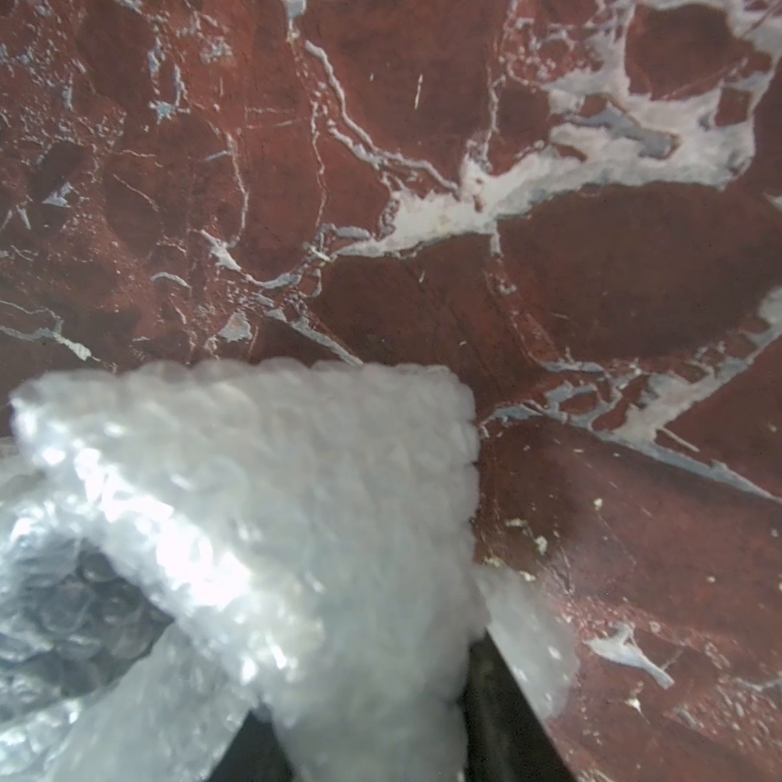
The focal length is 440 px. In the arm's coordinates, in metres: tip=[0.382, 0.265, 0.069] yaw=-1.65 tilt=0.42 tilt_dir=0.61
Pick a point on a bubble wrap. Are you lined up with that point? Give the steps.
Bubble wrap: at (321, 610)
Spot straight below the gripper: (436, 519)
Error right in the picture ≈ -0.003 m
Error up in the picture ≈ 0.023 m (measured in the arm's xy plane; from this camera angle, the point appears below the landing spot)
Picture right, in the arm's axes = (cos(yaw), sin(yaw)) = (cos(-1.65), sin(-1.65)) = (-0.079, -0.997)
Picture up, in the arm's axes = (-sin(yaw), cos(yaw)) = (0.997, -0.079)
Move = error right * picture right + error up * picture up = -0.003 * (-0.079, -0.997) + 0.023 * (0.997, -0.079) = (0.023, 0.001) m
New position = tip + move = (0.382, 0.265) + (0.023, 0.001) = (0.405, 0.266) m
Length of the move = sqrt(0.023^2 + 0.001^2) = 0.023 m
Lined up (within 0.02 m)? 0.023 >= 0.02, so no
